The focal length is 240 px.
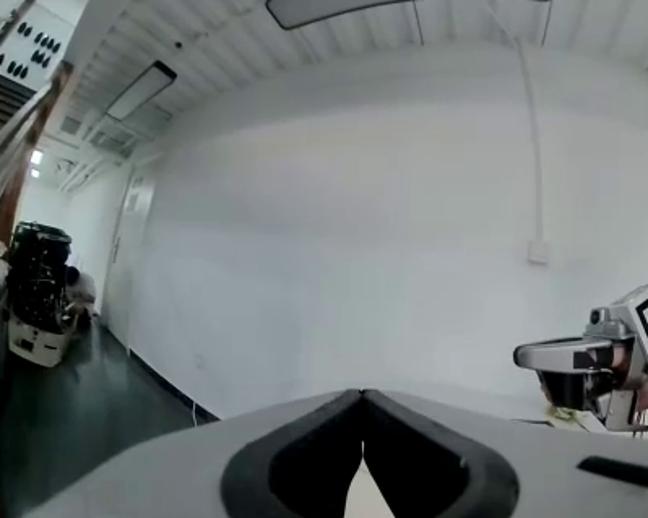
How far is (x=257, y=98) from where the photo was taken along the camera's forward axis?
69.46 inches

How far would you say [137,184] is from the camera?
265.4cm

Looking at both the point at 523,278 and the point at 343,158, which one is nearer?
the point at 523,278

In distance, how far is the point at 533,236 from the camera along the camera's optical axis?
2.544 ft

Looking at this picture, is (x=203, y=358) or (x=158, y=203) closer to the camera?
(x=203, y=358)

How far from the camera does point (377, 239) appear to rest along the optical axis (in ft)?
3.599

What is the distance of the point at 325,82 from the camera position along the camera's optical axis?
4.776 feet

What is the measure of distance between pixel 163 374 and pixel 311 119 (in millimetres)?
2235

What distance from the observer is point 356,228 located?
3.802 feet

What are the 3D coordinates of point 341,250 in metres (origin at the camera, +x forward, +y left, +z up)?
(1.175, -0.085, 0.040)

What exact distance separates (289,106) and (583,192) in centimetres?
176.6

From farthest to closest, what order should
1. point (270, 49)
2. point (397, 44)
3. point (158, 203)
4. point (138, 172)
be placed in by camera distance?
point (138, 172) → point (158, 203) → point (270, 49) → point (397, 44)

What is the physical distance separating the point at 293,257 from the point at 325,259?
0.197m

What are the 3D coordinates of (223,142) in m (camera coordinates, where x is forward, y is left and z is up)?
(1.842, 0.820, 0.933)

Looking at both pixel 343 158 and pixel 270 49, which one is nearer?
pixel 343 158

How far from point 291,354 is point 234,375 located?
0.468 meters

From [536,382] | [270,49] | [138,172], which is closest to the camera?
[536,382]

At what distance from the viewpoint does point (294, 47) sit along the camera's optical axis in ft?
4.778

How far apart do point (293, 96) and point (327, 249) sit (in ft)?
3.851

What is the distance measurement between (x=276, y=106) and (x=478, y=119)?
4.379 ft

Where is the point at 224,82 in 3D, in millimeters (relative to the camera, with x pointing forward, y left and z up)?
(1900, 921, 1573)

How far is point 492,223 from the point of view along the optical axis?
34.07 inches

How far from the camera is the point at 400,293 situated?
3.300ft
